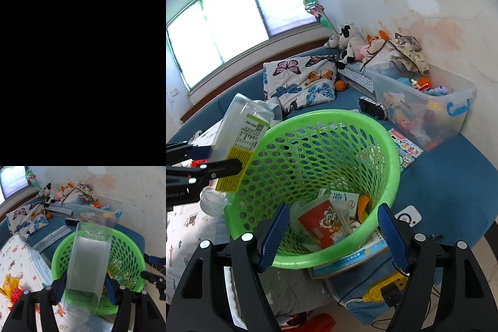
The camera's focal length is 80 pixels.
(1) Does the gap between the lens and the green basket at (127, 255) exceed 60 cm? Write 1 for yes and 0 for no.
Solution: 0
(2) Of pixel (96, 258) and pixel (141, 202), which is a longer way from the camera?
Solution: pixel (141, 202)
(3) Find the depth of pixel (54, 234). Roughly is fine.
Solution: 75 cm
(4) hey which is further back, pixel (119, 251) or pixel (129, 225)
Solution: pixel (129, 225)
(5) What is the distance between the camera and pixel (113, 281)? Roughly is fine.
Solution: 9 cm
